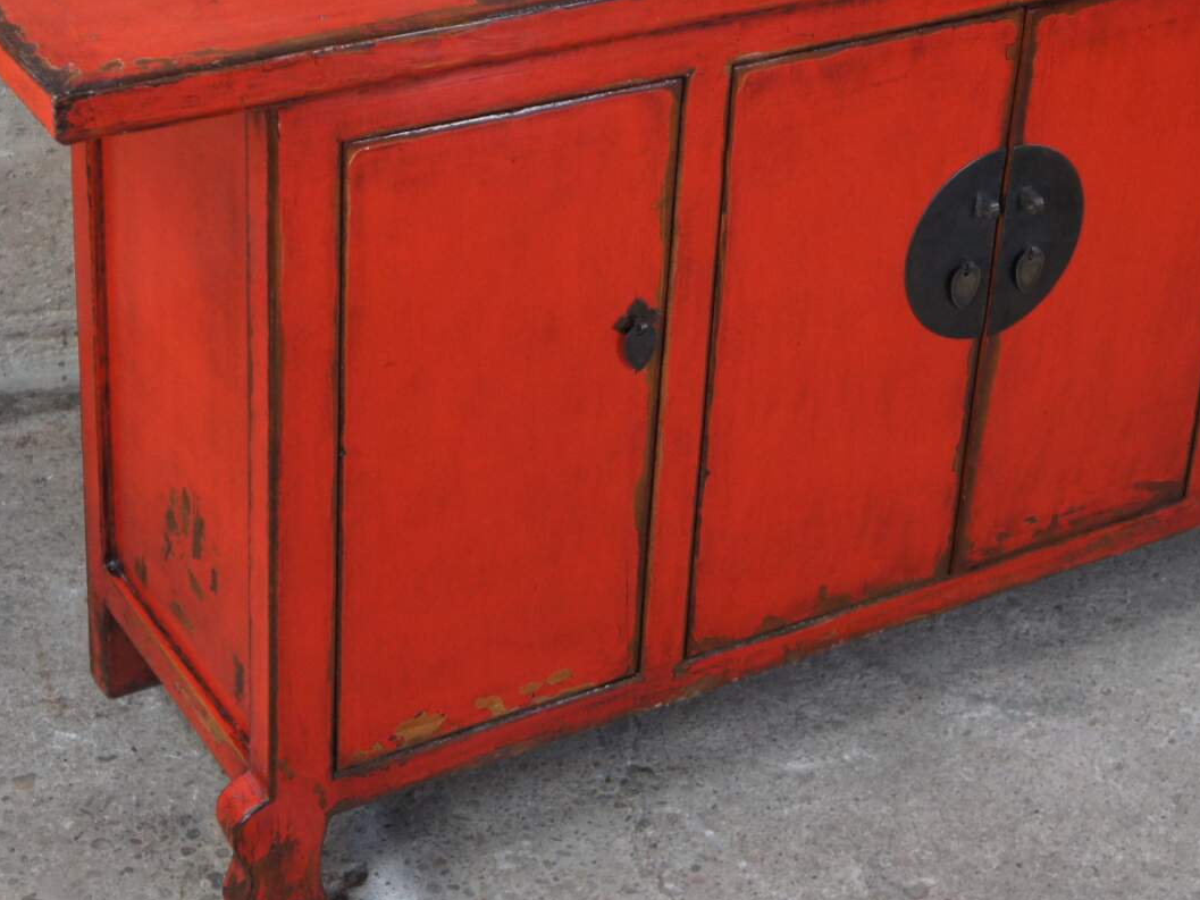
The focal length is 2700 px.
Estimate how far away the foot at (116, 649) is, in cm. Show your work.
Endpoints: (89, 608), (140, 689)
Physical size: about 9.8 cm
Size in the image = sqrt((140 - 89)^2 + (689 - 608)^2) = 96 px
Depth = focal length * physical size / size in the image = 2700 * 9.8 / 96 = 275.6 cm
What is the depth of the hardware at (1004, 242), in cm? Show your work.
Endpoints: (993, 150), (993, 334)
Physical size: about 17.4 cm
Size in the image = 334 - 150 = 184 px
Depth = focal length * physical size / size in the image = 2700 * 17.4 / 184 = 255.3 cm
